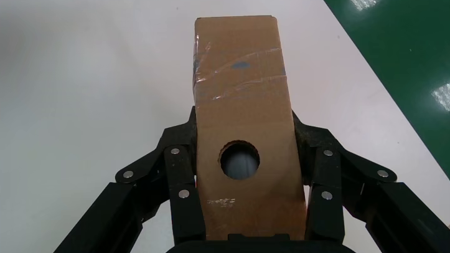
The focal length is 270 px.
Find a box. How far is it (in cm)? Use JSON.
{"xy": [253, 206], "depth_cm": 12.4}
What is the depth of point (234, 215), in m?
0.123
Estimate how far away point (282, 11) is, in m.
0.491
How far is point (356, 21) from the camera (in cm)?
149.7
